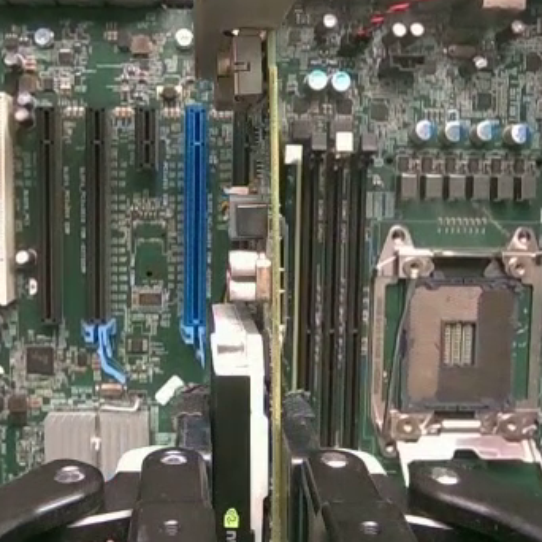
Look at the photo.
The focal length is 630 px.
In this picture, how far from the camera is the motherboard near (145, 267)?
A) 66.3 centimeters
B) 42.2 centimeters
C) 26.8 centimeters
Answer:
C
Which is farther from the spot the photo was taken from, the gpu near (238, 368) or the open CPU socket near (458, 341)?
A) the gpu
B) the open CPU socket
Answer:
B
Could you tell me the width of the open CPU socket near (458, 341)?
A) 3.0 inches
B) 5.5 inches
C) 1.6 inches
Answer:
A
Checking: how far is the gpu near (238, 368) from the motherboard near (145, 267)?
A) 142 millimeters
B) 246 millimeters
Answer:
A
